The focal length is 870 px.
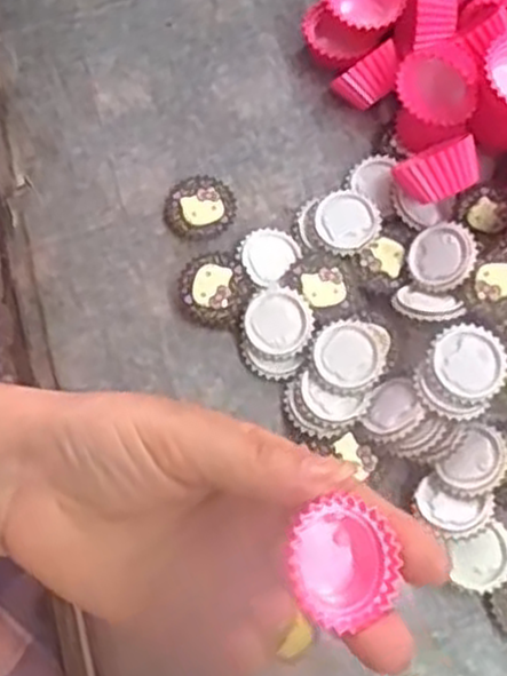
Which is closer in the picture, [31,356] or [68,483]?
[68,483]

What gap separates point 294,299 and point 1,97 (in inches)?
6.33

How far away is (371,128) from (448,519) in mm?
164

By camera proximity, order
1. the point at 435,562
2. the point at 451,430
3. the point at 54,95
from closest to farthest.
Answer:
the point at 435,562 < the point at 451,430 < the point at 54,95

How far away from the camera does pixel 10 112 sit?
14.69 inches

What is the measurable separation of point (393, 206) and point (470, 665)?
17.2cm

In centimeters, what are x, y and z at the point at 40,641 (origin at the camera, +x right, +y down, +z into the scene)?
(-9.9, 13.8, 42.1)

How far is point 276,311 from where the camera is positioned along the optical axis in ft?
1.141

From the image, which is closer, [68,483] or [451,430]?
[68,483]

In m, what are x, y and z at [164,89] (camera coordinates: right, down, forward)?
(-0.040, -0.111, 0.377)

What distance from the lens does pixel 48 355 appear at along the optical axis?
352mm

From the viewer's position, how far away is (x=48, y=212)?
0.363 meters

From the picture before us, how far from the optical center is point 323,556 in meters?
0.261

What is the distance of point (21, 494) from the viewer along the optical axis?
0.278 meters

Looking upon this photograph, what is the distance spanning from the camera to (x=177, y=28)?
1.259ft

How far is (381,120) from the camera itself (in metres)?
0.376

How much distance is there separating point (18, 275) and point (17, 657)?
181 millimetres

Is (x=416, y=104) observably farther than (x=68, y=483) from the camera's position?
Yes

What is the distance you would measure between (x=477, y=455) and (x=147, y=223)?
0.158 metres

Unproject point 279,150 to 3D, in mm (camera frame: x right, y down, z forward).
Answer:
(12, -83, 375)

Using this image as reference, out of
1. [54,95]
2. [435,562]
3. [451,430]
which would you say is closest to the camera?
[435,562]

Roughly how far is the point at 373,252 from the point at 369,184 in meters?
0.031

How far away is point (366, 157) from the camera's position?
372 millimetres
